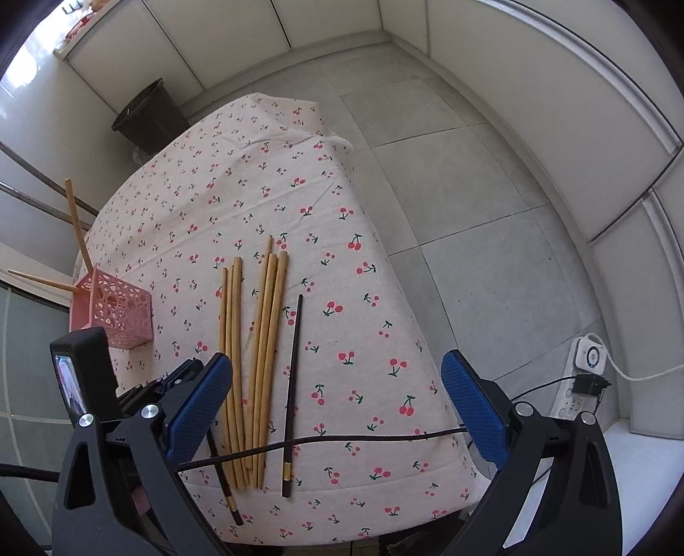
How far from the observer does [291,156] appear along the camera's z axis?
30.5cm

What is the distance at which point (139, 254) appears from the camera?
1.057ft

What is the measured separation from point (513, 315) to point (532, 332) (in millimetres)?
57

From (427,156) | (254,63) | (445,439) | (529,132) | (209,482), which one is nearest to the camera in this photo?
(445,439)

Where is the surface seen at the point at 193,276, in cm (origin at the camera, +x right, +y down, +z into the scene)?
(-17.2, -0.8, 28.1)

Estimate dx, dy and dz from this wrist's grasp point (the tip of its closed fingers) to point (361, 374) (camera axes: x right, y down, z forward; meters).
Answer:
(0.019, 0.040, 0.081)

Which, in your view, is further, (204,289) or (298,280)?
(204,289)

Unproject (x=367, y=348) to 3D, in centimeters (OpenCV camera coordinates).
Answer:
(2.5, 5.5, 21.6)

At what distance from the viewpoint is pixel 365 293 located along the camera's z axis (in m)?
0.231

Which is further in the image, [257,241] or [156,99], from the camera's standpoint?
[156,99]

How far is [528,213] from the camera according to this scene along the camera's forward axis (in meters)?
0.471

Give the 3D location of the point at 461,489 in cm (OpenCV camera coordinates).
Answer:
(10.8, 18.0, 15.7)

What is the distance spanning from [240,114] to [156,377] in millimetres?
419

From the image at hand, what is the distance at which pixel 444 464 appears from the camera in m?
0.170

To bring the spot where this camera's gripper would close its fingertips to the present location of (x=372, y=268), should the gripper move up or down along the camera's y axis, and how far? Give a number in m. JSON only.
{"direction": "up", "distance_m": 0.049}

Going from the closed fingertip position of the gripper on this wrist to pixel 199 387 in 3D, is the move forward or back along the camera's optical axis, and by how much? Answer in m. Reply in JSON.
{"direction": "back", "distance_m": 0.049}

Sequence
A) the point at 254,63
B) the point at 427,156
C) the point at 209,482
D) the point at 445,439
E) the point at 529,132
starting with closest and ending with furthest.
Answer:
the point at 445,439
the point at 209,482
the point at 529,132
the point at 427,156
the point at 254,63

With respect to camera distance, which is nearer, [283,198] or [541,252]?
[283,198]

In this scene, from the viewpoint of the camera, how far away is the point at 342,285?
9.36 inches

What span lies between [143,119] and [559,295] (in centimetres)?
128.5

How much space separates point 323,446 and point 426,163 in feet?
1.987

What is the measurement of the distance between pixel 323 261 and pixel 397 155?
0.474m

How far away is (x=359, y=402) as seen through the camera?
203 millimetres

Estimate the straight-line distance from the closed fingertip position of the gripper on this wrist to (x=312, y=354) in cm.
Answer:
10.2

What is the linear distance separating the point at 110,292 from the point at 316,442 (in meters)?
0.276

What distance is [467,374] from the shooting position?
8.4 centimetres

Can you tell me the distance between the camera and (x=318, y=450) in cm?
19.7
